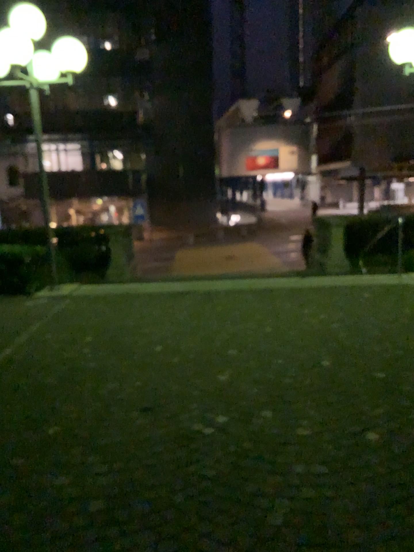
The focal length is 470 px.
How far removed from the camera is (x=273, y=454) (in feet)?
8.90

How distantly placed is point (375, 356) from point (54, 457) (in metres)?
2.83

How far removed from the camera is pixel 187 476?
2535 mm

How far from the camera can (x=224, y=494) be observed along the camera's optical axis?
238 cm

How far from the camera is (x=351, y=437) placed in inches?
113

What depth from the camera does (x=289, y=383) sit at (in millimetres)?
3697

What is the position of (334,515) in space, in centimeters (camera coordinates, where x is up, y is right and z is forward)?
(-116, 60, 220)

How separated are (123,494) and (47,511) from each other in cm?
37

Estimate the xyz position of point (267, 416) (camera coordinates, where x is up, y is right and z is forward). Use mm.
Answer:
(-993, 416, 3180)

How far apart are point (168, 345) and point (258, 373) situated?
1.16 meters

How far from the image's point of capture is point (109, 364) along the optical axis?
13.9 feet

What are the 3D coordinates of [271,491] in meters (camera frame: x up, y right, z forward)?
(-1.13, 0.33, 2.39)

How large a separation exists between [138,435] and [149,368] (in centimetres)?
115

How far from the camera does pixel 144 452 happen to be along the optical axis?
278cm

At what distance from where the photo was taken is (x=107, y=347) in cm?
472

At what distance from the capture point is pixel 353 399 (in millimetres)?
3393
